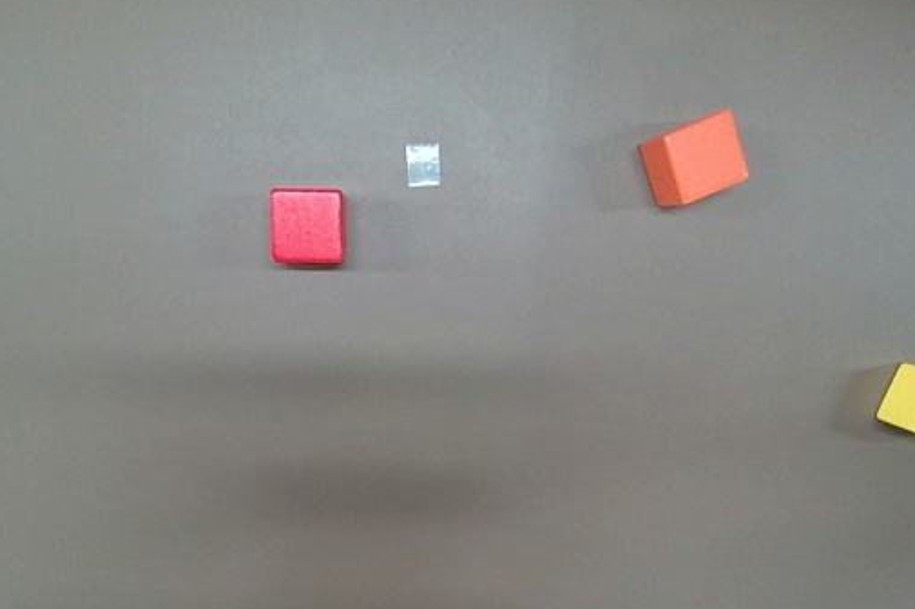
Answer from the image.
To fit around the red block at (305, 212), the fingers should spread 0.049 meters.
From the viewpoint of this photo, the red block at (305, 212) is 0.486 meters away.
